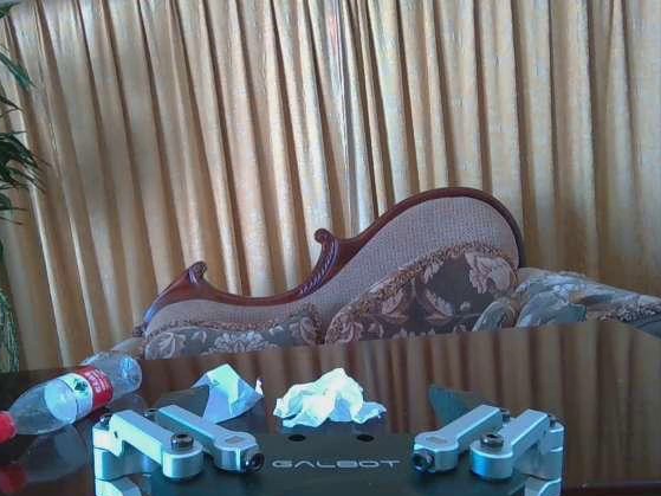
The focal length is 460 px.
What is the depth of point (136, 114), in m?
2.505
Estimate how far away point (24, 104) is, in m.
2.538
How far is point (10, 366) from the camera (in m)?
2.099
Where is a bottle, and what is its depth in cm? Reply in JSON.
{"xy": [57, 403], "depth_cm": 57.4}
